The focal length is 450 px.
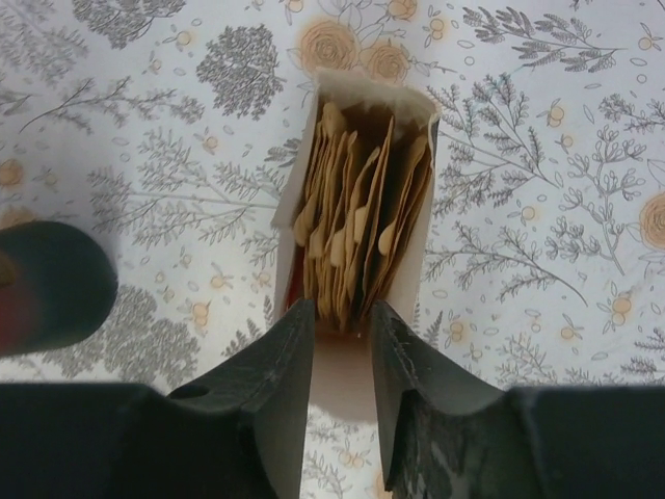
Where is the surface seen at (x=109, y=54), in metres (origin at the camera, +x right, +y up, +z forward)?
(-0.152, 0.133, 0.310)

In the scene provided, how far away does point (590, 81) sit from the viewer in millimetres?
298

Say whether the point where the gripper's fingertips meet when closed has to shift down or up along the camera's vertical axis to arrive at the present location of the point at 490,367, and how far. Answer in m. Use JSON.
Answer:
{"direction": "down", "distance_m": 0.064}

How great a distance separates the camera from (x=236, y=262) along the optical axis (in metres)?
0.32

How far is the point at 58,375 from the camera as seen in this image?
0.33m

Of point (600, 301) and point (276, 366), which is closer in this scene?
point (276, 366)

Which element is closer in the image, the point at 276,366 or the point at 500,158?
the point at 276,366

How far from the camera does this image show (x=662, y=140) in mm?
298

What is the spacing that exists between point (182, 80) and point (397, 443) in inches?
11.66

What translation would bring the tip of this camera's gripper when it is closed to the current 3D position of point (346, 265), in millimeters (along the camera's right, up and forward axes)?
(4, 12, 61)

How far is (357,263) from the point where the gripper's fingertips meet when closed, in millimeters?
65

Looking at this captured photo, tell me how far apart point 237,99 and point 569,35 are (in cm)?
22.8

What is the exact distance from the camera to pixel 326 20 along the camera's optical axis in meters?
0.30

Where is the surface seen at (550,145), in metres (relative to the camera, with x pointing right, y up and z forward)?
(0.148, 0.071, 0.302)

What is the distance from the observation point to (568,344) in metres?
0.31

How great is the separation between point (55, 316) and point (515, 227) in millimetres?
301

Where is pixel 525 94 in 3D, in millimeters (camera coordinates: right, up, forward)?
(130, 105, 300)

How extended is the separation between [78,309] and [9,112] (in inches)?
5.85

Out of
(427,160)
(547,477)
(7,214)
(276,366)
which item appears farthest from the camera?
(7,214)

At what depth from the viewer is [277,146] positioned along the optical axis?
31.0cm

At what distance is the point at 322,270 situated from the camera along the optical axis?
212 mm

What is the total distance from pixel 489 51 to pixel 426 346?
0.875ft

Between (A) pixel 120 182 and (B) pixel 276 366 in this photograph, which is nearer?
(B) pixel 276 366

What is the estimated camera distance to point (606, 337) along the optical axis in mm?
310

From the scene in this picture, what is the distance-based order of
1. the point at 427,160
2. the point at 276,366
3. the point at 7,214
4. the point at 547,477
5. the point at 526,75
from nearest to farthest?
the point at 547,477, the point at 276,366, the point at 427,160, the point at 526,75, the point at 7,214

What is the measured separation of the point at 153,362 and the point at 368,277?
19.4cm

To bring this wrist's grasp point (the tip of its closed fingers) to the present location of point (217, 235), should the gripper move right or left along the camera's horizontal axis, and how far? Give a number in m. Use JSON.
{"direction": "left", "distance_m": 0.083}
